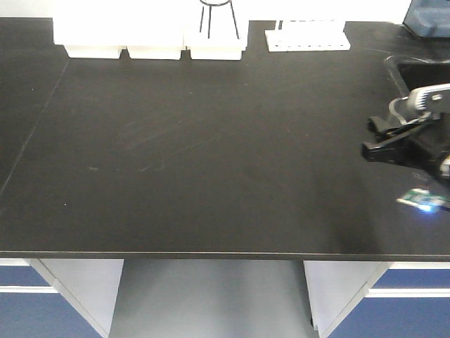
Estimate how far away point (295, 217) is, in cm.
60.0
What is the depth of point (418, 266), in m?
0.651
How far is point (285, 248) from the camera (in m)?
0.559
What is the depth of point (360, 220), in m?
0.593
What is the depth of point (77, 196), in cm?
63.4
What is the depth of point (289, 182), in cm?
64.9
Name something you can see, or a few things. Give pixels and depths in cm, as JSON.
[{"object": "white test tube rack", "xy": [294, 35], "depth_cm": 93.8}, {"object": "blue device", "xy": [423, 17], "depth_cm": 96.0}, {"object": "large white storage box", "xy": [75, 22], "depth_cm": 92.6}, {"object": "black wire tripod stand", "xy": [233, 13], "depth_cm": 101.6}]
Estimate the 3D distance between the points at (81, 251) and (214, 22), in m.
0.756
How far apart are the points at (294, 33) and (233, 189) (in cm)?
52.5
